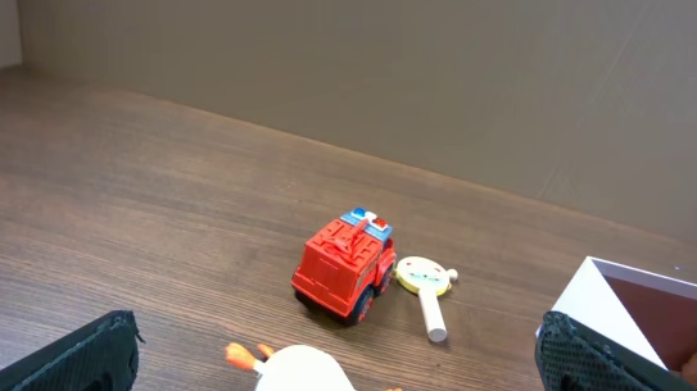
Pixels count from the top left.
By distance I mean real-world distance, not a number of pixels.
The direct distance between pixel <623, 335> and pixel <449, 148> works out to 14.9 inches.
From the viewpoint of this photo, pixel <537, 59> is 21.1 inches away.
Of pixel <655, 49> and pixel <623, 335>, the camera is farther from pixel <655, 49>.
The depth of pixel <34, 277> is 11.7 inches.
